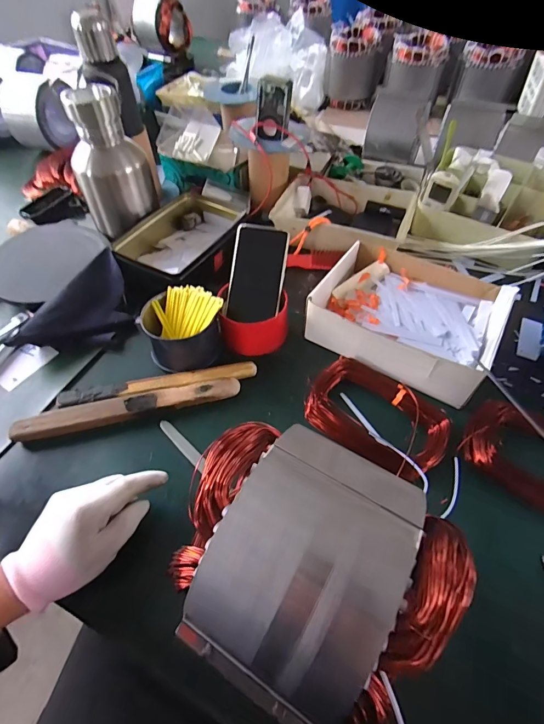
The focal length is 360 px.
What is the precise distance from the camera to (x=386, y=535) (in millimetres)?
204

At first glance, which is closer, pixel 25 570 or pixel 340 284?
pixel 25 570

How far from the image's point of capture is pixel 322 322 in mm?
508

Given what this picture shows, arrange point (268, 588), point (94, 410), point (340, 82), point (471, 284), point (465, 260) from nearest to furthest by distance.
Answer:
1. point (268, 588)
2. point (94, 410)
3. point (471, 284)
4. point (465, 260)
5. point (340, 82)

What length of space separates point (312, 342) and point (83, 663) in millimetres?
522

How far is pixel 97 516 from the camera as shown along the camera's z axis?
1.139 feet

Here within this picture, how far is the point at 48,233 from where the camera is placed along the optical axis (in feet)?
2.168

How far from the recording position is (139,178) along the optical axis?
0.625 metres

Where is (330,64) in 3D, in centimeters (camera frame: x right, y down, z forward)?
(17.3, -88.5, 108.1)

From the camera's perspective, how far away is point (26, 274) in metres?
0.623

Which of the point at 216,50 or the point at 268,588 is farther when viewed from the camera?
the point at 216,50

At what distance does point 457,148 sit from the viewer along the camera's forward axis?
0.701 meters

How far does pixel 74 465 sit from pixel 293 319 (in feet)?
1.215

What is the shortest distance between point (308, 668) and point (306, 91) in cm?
131.1

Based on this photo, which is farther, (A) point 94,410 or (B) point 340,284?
(B) point 340,284

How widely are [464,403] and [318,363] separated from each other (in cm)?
19.5

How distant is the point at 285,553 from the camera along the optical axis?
0.200 m

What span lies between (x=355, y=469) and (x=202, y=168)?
74.5 cm

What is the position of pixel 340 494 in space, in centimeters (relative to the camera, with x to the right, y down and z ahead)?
(4.1, 7.9, 21.7)

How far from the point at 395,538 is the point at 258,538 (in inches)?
3.03

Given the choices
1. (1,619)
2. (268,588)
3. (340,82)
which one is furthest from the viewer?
(340,82)

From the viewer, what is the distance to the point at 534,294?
61.1 centimetres

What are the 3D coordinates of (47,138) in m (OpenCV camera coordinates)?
(-0.559, -0.559, 0.908)
